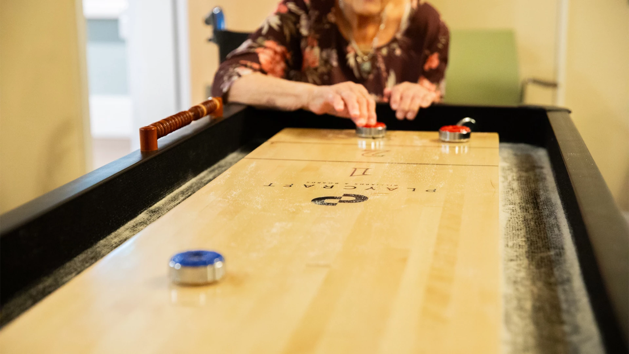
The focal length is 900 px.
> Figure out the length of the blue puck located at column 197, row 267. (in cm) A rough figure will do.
Approx. 6 centimetres.
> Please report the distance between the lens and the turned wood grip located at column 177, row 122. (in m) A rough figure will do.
Approx. 1.42 metres.
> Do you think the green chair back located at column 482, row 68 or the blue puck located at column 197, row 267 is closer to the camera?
The blue puck.
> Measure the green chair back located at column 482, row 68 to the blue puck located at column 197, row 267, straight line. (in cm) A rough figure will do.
Approx. 180 centimetres.
